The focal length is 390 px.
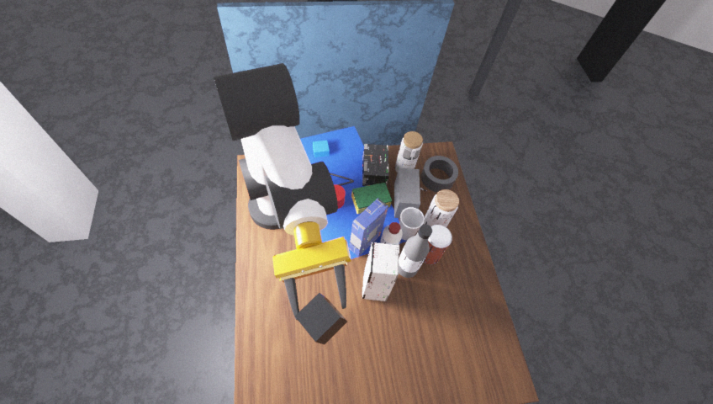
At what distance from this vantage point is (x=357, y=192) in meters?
1.167

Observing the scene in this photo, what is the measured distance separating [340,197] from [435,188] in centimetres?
30.4

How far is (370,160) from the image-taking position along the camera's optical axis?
120.1 cm

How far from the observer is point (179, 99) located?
248.6 centimetres

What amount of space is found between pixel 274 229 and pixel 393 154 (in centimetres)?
46.0

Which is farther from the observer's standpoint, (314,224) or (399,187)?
(399,187)

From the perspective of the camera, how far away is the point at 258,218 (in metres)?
1.103

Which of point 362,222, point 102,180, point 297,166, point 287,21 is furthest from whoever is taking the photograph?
point 102,180

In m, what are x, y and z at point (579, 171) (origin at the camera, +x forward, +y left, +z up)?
(2.437, -1.379, 0.190)

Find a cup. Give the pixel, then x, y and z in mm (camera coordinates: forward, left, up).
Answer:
(410, 220), at (1134, -156, -54)

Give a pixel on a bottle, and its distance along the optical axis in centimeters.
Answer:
[414, 252], 95.6 centimeters

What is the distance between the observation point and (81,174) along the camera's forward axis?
195.4 cm

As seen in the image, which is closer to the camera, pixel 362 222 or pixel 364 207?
pixel 362 222

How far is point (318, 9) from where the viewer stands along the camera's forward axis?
121.7cm

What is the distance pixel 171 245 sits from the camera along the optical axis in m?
1.988

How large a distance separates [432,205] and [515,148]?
1669mm

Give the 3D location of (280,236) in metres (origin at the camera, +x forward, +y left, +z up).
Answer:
(1.117, 0.215, -0.099)

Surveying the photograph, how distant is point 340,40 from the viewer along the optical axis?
4.345ft

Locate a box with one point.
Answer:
(375,164)

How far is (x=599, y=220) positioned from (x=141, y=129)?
2.723 metres
